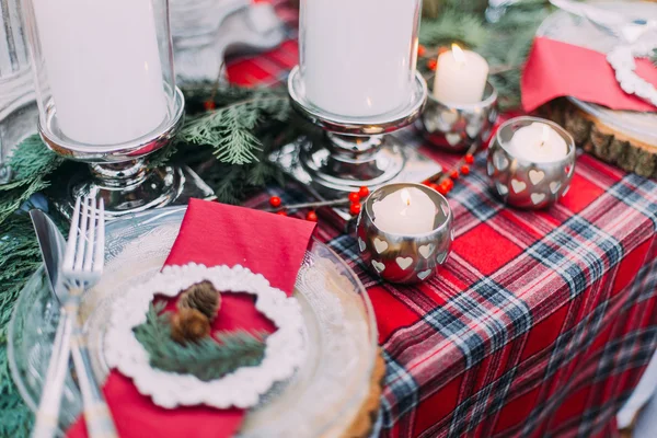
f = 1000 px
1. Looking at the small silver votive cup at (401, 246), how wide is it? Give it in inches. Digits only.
3.2
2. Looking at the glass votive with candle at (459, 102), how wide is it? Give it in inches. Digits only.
2.8
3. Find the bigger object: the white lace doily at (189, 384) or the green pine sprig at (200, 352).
white lace doily
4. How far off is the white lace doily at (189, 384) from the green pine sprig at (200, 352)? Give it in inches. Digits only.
1.0
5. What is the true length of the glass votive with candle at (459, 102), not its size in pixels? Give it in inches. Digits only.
4.0
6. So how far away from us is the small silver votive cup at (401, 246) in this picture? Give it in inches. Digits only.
32.5
